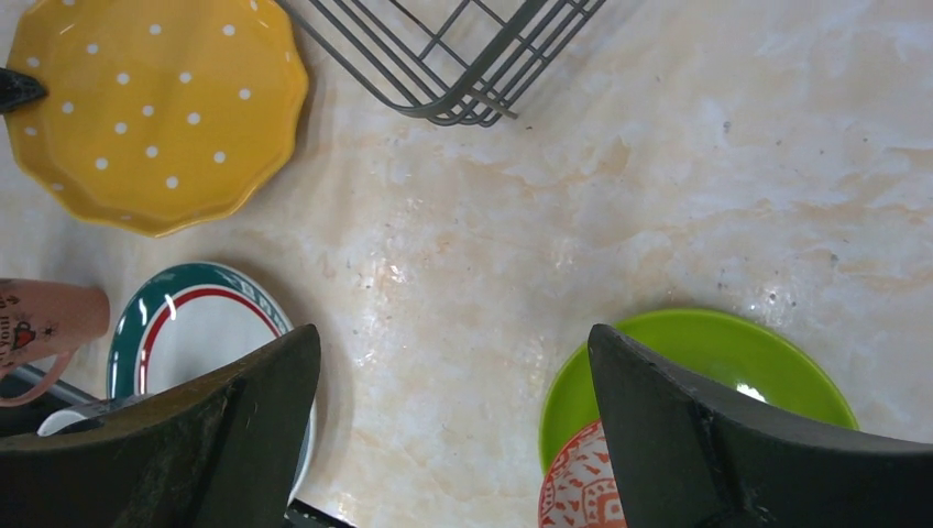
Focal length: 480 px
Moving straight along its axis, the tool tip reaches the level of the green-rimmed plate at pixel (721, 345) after 4.5 cm.
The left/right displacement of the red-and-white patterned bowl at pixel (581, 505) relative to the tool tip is 6.4 cm right.
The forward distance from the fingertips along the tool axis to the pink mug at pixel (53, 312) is 12.7 cm.
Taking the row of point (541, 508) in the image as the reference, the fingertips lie above it.
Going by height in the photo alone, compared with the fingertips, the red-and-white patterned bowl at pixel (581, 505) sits lower.
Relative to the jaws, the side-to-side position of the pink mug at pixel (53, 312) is 31.4 cm left.
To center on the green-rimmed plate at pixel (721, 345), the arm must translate right.
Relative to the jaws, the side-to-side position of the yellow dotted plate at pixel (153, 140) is 21.9 cm left.
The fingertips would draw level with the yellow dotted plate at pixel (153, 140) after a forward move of 20.7 cm.
